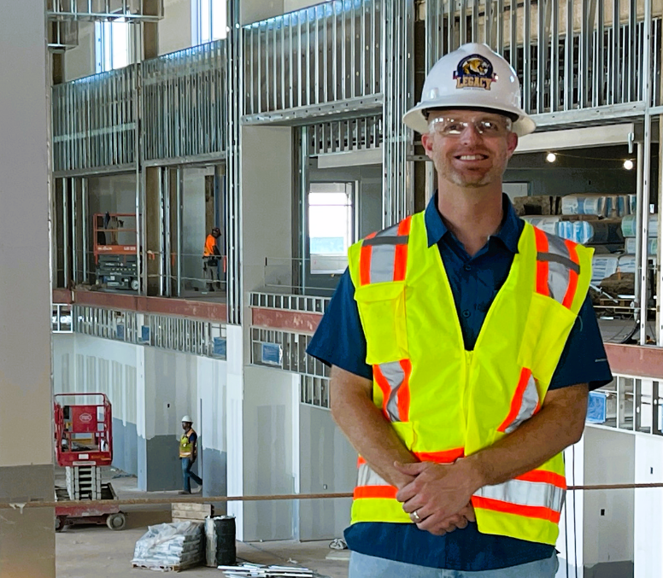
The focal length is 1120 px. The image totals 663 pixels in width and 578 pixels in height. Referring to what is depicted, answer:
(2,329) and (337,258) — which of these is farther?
(337,258)

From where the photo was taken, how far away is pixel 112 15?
25750mm

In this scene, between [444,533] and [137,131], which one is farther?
[137,131]

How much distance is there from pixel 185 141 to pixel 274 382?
20.5ft

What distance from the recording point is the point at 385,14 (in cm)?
1838

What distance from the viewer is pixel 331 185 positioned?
90.2ft

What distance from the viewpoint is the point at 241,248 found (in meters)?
22.8

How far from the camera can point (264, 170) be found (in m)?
22.7

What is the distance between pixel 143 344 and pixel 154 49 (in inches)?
291

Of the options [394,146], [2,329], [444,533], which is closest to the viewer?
[444,533]

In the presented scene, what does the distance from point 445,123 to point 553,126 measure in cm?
1312

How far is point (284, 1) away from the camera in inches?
882

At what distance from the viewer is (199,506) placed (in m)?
22.4

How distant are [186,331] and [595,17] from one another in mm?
14185

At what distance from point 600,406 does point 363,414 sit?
478 inches

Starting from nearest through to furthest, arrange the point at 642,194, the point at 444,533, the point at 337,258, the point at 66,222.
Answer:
the point at 444,533 < the point at 642,194 < the point at 337,258 < the point at 66,222

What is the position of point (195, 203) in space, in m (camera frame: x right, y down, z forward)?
(-4.02, -2.52, 32.94)

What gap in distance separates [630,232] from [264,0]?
9.99m

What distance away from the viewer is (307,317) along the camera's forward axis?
20.7 metres

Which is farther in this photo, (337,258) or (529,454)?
(337,258)

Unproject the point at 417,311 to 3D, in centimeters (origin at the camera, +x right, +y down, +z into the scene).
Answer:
(21, 6, 278)

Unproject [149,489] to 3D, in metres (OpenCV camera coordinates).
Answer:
(-4.79, 5.28, 29.36)

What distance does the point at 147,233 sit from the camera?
28766mm
